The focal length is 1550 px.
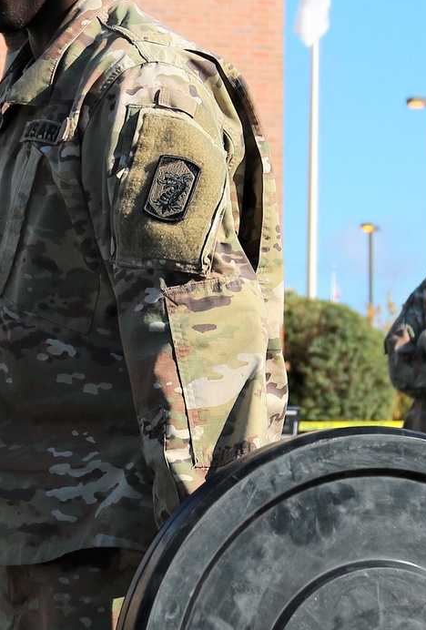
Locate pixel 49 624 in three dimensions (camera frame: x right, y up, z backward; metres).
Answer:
(-0.24, -0.45, -2.22)

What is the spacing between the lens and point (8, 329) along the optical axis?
229 centimetres

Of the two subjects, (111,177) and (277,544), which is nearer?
(277,544)

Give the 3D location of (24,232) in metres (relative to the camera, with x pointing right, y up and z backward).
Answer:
(-0.28, 0.12, -2.30)

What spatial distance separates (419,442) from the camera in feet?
5.85

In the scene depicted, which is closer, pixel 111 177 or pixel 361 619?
pixel 361 619

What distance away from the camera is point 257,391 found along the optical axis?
81.9 inches

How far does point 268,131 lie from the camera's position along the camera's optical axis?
81.6 feet

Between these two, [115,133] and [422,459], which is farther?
[115,133]

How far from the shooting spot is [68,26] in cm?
237

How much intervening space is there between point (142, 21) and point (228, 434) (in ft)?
2.30

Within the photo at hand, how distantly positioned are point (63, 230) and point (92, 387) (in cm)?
23

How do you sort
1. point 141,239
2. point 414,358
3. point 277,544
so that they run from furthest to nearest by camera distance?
point 414,358 → point 141,239 → point 277,544

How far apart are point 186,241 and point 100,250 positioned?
0.61 feet

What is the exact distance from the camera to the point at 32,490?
2.26m

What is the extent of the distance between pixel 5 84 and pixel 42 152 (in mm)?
337

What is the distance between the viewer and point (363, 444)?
175cm

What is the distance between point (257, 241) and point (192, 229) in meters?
0.39

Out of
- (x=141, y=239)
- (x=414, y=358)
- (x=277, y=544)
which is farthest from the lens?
(x=414, y=358)

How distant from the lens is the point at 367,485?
69.7 inches

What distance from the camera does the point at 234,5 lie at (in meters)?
25.3

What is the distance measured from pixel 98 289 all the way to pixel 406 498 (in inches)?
26.0

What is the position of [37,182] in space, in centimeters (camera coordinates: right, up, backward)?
(-26, 19, -228)
